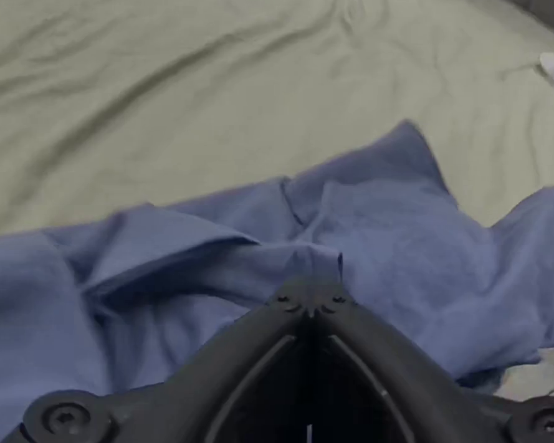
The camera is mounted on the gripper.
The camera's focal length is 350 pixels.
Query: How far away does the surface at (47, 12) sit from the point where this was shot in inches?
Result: 13.3
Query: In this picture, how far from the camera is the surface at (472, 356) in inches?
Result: 5.2
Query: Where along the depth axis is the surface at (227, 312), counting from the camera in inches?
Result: 6.5
